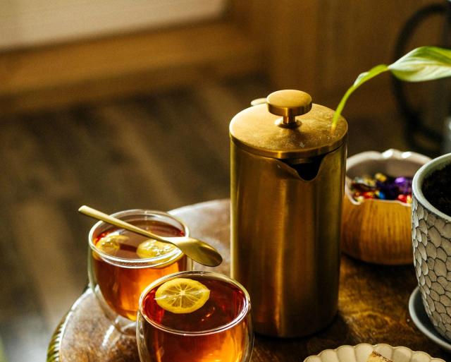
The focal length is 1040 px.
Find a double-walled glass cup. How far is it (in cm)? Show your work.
Location: (132, 262)
Opposite edges: (105, 312), (158, 211)
Size in pixels = √((158 − 105)² + (312 − 211)²) = 114 px
Physical size ≈ 9.9 cm
Depth = focal length × physical size / size in pixels = 1040 × 9.9 / 114 = 90.3 cm
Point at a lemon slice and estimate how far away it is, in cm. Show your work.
Location: (182, 296)
Opposite edges: (155, 297), (209, 293)
Size in pixels = √((209 − 155)² + (297 − 293)²) = 54 px
Physical size ≈ 4.3 cm
Depth = focal length × physical size / size in pixels = 1040 × 4.3 / 54 = 82.8 cm
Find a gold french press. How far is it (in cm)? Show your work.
Location: (287, 210)
Opposite edges: (287, 89), (289, 335)
Size in pixels = √((289 − 287)² + (335 − 89)²) = 246 px
Physical size ≈ 20.3 cm
Depth = focal length × physical size / size in pixels = 1040 × 20.3 / 246 = 85.8 cm
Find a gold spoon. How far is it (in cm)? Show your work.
Location: (180, 242)
Opposite edges: (79, 208), (222, 260)
Size in pixels = √((222 − 79)² + (260 − 208)²) = 152 px
Physical size ≈ 13.0 cm
Depth = focal length × physical size / size in pixels = 1040 × 13.0 / 152 = 88.9 cm
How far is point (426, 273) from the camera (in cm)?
85.3
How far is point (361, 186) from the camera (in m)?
1.017
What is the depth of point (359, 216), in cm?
97.7
